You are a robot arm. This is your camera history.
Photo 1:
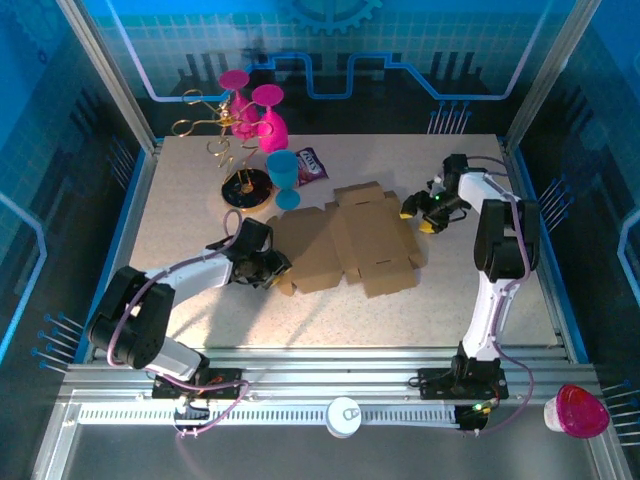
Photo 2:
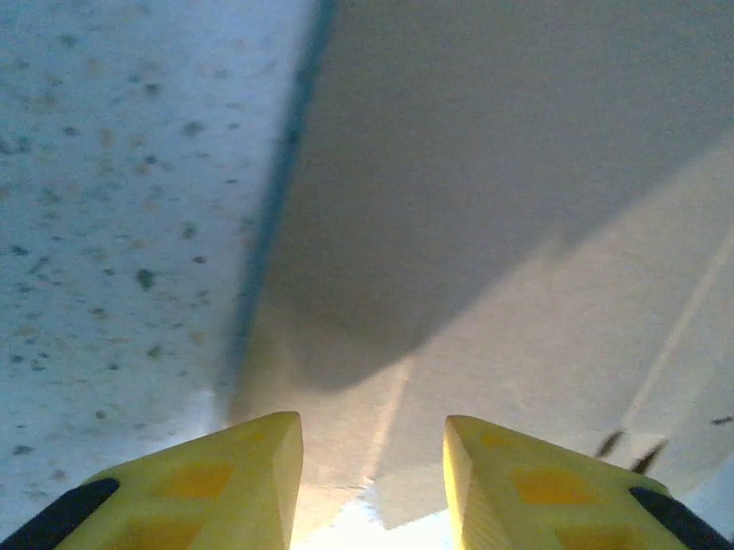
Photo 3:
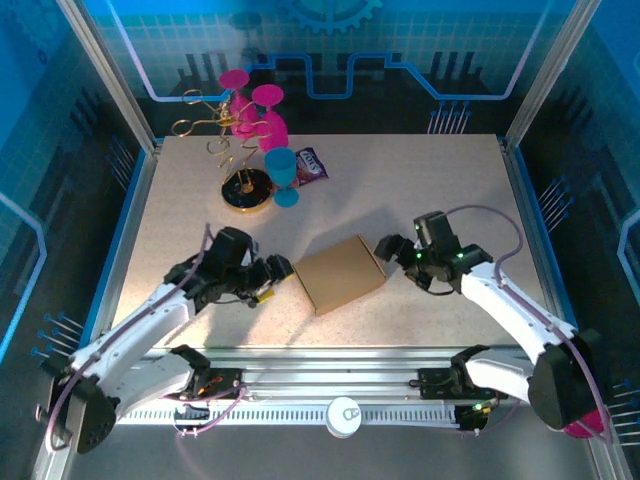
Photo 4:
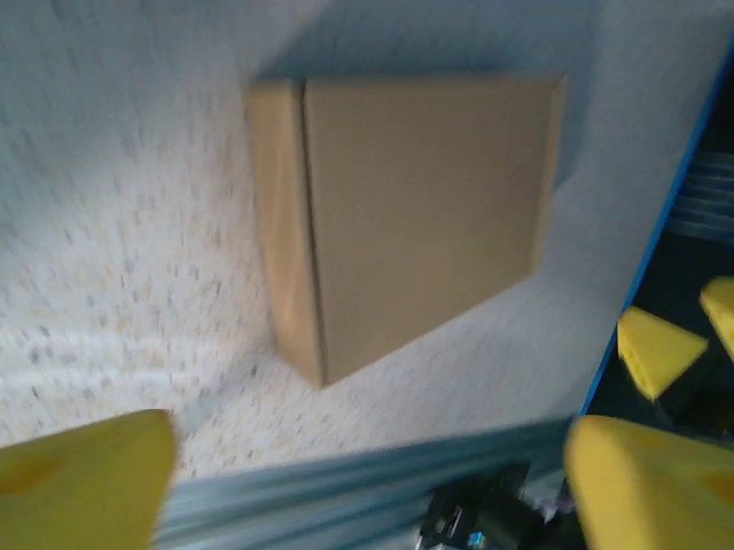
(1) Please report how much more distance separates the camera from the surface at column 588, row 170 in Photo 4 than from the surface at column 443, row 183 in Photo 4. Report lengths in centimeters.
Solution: 21.0
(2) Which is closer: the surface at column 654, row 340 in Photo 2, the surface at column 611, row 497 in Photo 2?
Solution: surface at column 611, row 497 in Photo 2
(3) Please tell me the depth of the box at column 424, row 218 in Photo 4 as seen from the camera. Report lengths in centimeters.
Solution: 23.1
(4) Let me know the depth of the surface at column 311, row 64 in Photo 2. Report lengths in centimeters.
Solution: 8.2
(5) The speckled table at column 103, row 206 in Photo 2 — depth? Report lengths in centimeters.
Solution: 7.4
